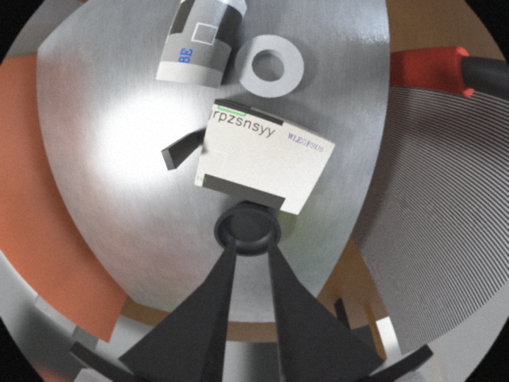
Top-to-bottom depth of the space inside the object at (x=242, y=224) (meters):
0.02 m
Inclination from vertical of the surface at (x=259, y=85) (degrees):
90 degrees
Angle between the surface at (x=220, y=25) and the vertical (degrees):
46 degrees
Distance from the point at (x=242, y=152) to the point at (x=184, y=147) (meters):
0.05 m
